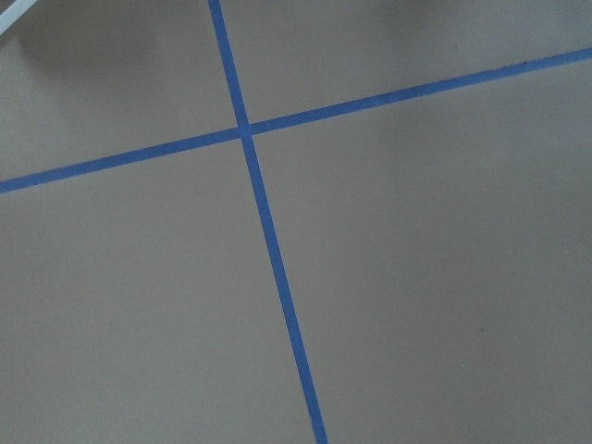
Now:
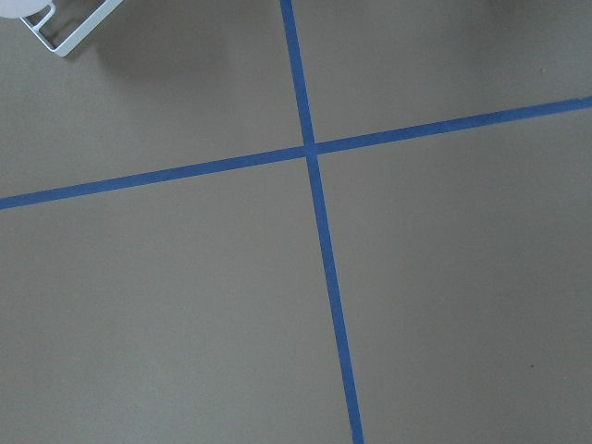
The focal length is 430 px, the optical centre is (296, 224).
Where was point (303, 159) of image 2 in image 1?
[238, 140]
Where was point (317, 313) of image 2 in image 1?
[264, 295]
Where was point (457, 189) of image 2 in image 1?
[391, 160]
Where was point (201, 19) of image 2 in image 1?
[126, 10]
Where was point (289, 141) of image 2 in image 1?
[223, 123]
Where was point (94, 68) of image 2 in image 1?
[17, 62]
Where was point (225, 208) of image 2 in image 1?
[161, 195]
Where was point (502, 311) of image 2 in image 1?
[447, 276]
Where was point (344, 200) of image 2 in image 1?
[282, 178]
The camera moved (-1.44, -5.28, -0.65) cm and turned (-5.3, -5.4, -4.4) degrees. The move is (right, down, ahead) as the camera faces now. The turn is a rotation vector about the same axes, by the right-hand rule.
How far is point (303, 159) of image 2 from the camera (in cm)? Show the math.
In image 1: (238, 140)
Lens distortion: small
With the camera's turn undone = (238, 140) rotated by (5.3, 5.4, 4.4) degrees = (286, 96)
Shift in y = 96 - 159 = -63 px
Pixels from centre = 96 - 224 = -128 px
Depth = (focal length · move down - pixels from centre · move ahead) / shift = (430 · (-5.28) - (-128) · (-0.65)) / (-63) = (-2270.4 - 83.2) / (-63) = -2353.6 / (-63) = 37.4 cm
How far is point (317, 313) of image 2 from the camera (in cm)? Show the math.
In image 1: (264, 295)
Lens distortion: small
With the camera's turn undone = (264, 295) rotated by (5.3, 5.4, 4.4) degrees = (301, 253)
Shift in y = 253 - 313 = -60 px
Pixels from centre = 253 - 224 = 29 px
Depth = (focal length · move down - pixels from centre · move ahead) / shift = (430 · (-5.28) - 29 · (-0.65)) / (-60) = (-2270.4 - (-18.85)) / (-60) = -2251.55 / (-60) = 37.5 cm
